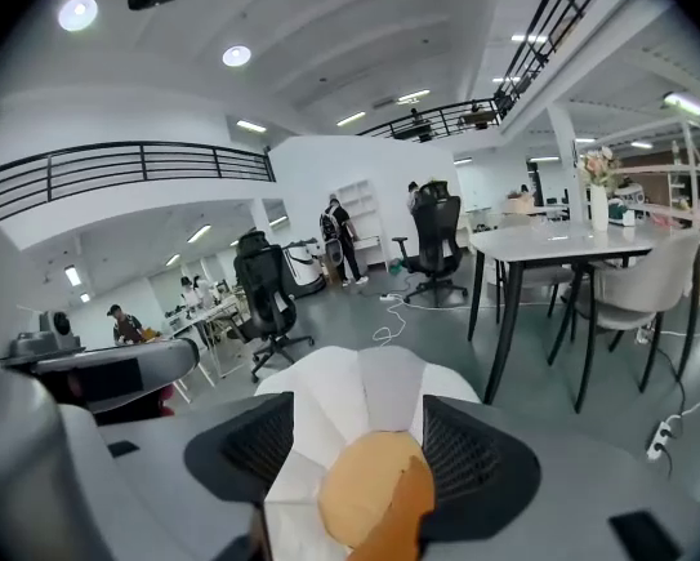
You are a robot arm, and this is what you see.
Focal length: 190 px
How far is the seat @ (374, 381) located from the spot at pixel (402, 307)?
Answer:
1.48 metres
Give me the depth of the spot at pixel (508, 161).
Answer:
4.33 metres
What distance separates the spot at pixel (297, 210) from the camera?
Answer:
4.58 metres
